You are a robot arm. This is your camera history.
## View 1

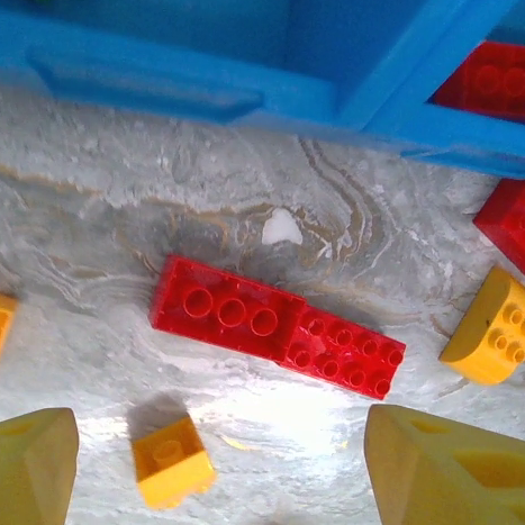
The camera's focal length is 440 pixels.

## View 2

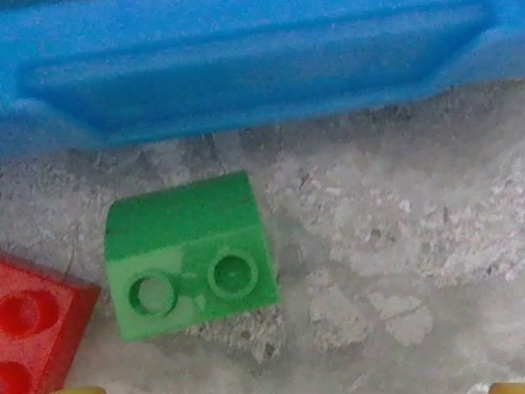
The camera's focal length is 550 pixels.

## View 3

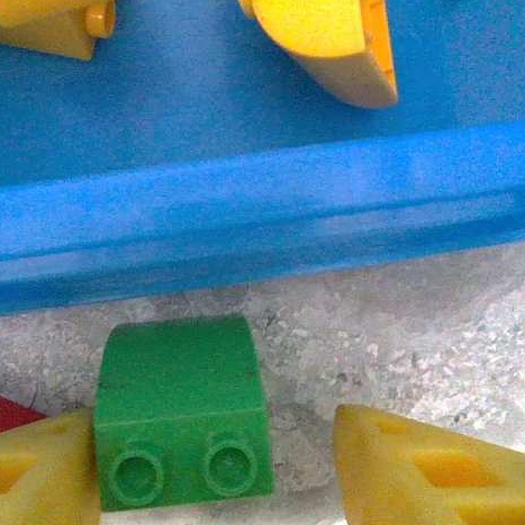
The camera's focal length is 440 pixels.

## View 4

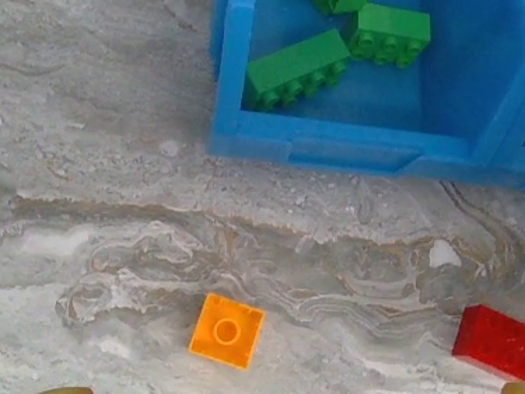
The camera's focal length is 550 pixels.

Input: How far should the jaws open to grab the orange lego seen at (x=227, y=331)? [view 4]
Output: 3.3 cm.
